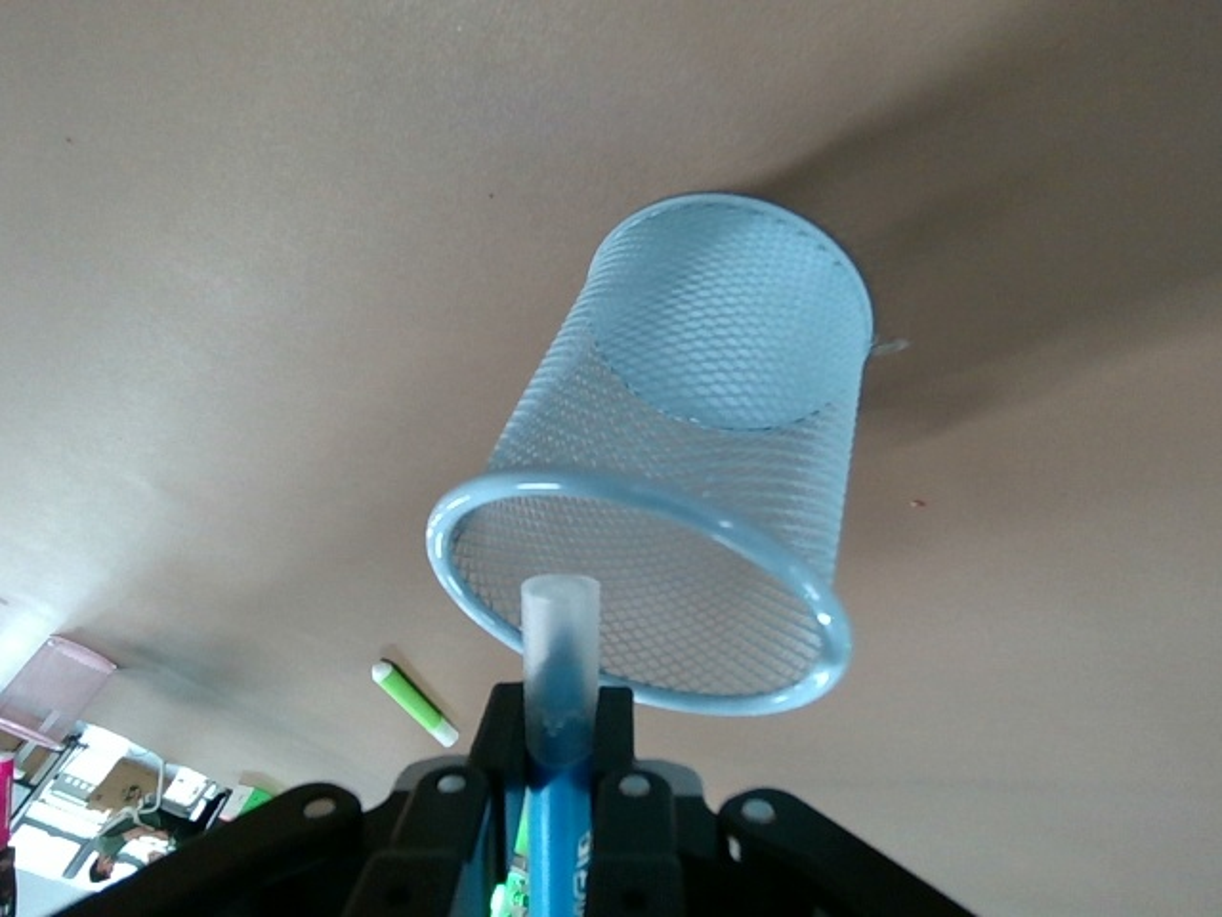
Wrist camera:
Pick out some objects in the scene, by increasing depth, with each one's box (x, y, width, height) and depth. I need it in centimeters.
blue mesh pen holder: [428, 195, 445, 519]; 13.2 cm
green marker: [372, 659, 86, 88]; 54.0 cm

